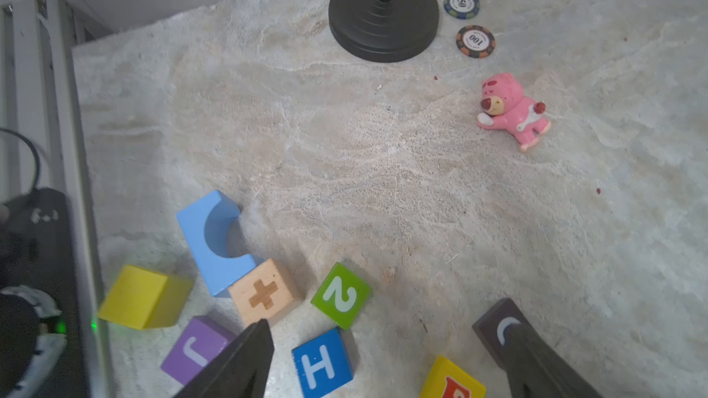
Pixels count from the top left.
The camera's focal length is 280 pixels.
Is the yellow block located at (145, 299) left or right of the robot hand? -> Left
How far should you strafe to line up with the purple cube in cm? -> 11.4 cm to the left
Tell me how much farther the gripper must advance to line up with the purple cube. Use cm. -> 4.8 cm
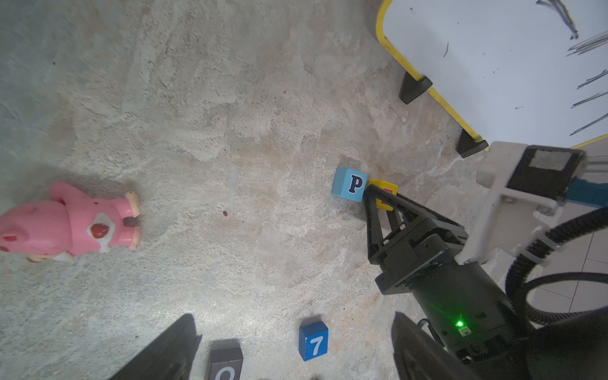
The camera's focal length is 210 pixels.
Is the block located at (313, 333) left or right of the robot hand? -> Right
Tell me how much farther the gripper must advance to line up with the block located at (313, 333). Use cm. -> 8.1 cm
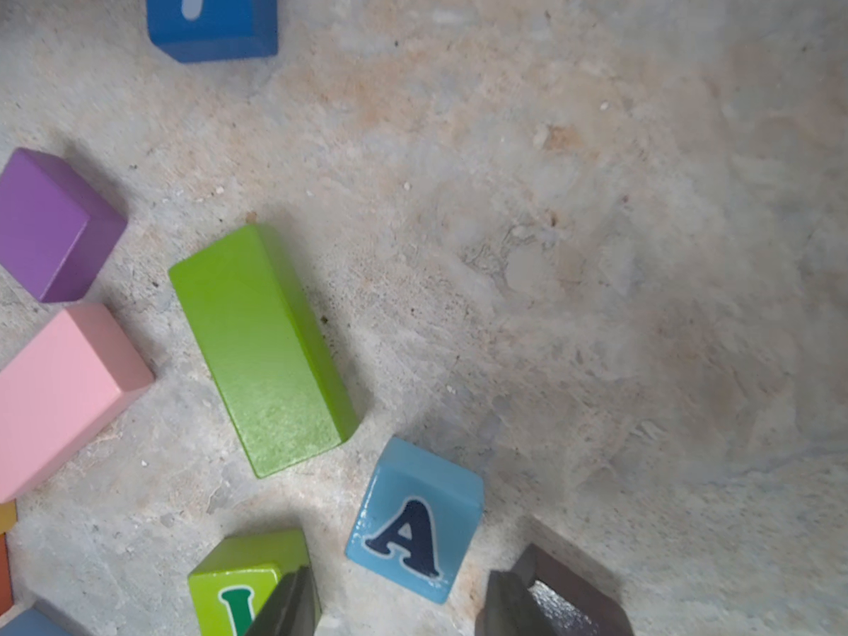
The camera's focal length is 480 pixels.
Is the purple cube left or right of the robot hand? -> Left
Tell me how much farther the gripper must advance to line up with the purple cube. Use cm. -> 7.3 cm
